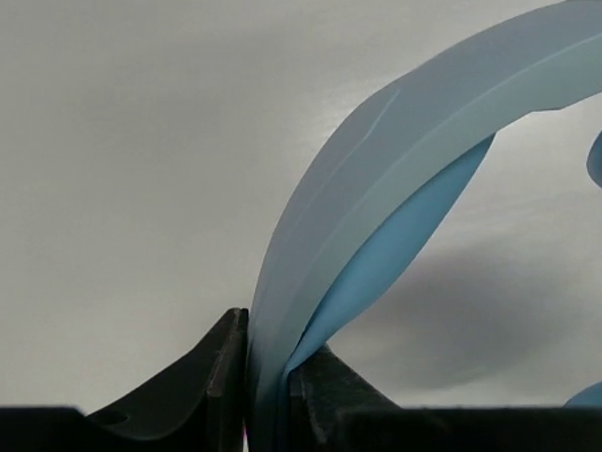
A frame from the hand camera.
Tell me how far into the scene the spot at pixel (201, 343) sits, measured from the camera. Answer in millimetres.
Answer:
112 millimetres from the camera.
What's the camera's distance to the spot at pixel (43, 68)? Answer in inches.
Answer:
It's 12.3 inches away.
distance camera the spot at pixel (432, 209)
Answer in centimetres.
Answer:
The depth is 10.0 centimetres.
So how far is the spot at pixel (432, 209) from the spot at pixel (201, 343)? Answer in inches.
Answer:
The distance is about 2.2 inches.
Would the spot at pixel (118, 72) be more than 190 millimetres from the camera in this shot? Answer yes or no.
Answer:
Yes
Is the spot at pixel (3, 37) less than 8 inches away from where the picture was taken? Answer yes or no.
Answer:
No
